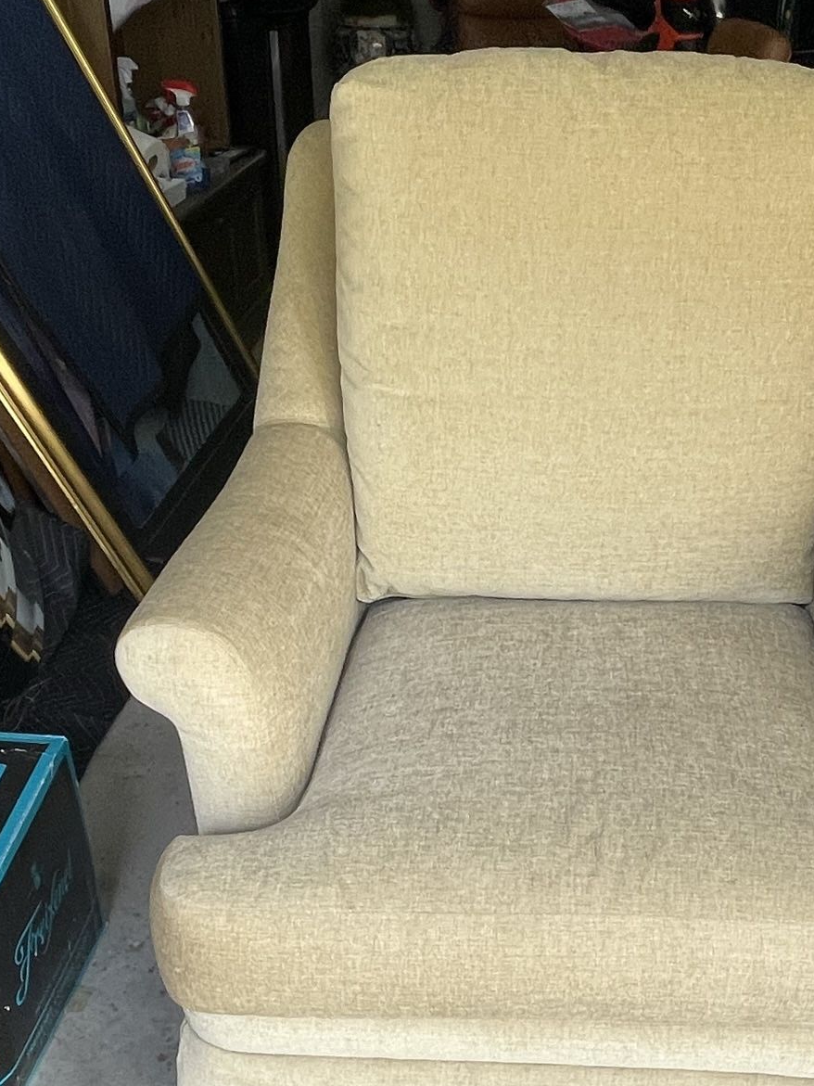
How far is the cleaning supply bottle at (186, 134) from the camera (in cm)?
299.0
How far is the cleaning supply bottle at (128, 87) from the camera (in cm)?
279.7
